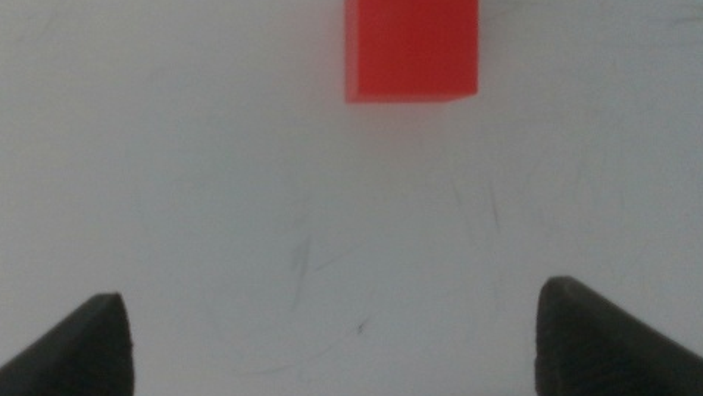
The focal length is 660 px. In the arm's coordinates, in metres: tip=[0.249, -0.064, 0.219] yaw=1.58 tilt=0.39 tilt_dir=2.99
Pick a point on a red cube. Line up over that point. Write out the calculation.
Red cube: pixel (412, 8)
Where the gripper would land: (308, 230)
Error right in the picture: about 0.043 m
Error up in the picture: about 0.089 m
Picture right, in the arm's axes = (cos(yaw), sin(yaw)) = (cos(1.58), sin(1.58)) = (-0.009, 1.000)
Picture up, in the arm's axes = (-sin(yaw), cos(yaw)) = (-1.000, -0.009)
Move = error right * picture right + error up * picture up = 0.043 * (-0.009, 1.000) + 0.089 * (-1.000, -0.009) = (-0.089, 0.042) m
Goal = tip + move = (0.249, -0.064) + (-0.089, 0.042) = (0.160, -0.022) m
Distance to move = sqrt((-0.089)^2 + 0.042^2) = 0.098 m
Lined up before the move (within 0.02 m)? 0.098 >= 0.02, so no
